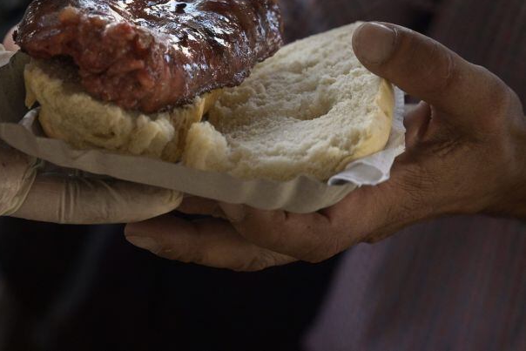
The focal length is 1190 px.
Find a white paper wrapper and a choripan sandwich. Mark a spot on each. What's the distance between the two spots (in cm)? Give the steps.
White paper wrapper: pixel (175, 175), depth ~ 48.1 cm
Choripan sandwich: pixel (195, 73), depth ~ 49.8 cm
Difference across the image ~ 4.2 cm
Depth difference = 49.8 - 48.1 = 1.7 cm
Total distance = sqrt(difference across the image**2 + depth difference**2) = sqrt(4.2**2 + 1.7**2) = 4.5 cm
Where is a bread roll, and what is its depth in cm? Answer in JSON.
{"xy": [297, 114], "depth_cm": 54.6}
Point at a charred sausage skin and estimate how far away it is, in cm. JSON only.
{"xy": [153, 29], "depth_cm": 50.3}
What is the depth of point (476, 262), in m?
0.690
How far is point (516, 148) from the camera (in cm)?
55.3
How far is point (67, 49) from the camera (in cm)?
48.6
